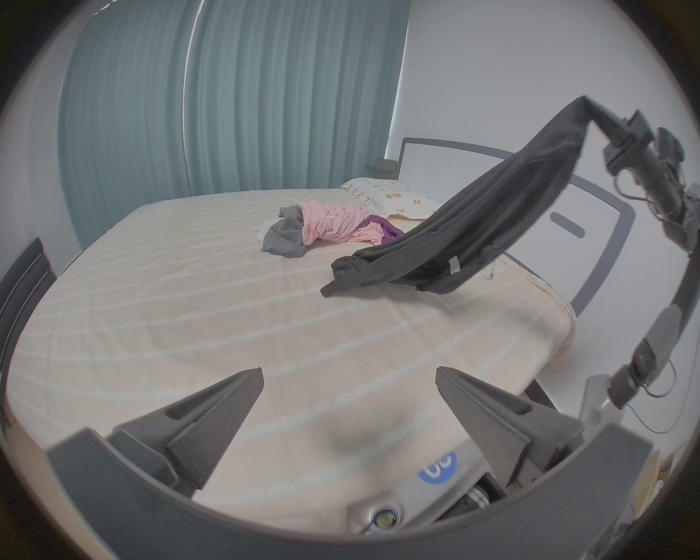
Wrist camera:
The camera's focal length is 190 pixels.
Q: Identify the one closer to the camera: the spot at (438, 118) or the spot at (256, 214).
A: the spot at (256, 214)
Q: Find the distance between the spot at (218, 174) and the camera. No need to be exact.
A: 47 in
Q: The spot at (448, 180) — depth? No need to be exact.
A: 37 in
Q: Depth check: is the spot at (300, 372) in front of the spot at (349, 193) from the camera's point of view? Write 1 for yes and 0 for no.
A: 1
